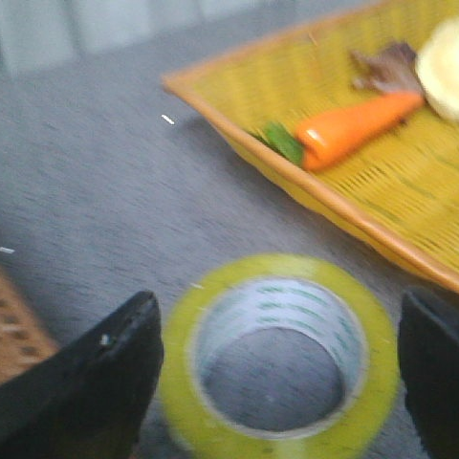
Operator: how far left or right do the fingers have to go to be in line with the tape @ x=304, y=295
(in cm) Count right as positive.
Robot: 1.6
Operator: how much further does the gripper need to advance to be level with the tape @ x=304, y=295
(in cm)
Robot: 12.1
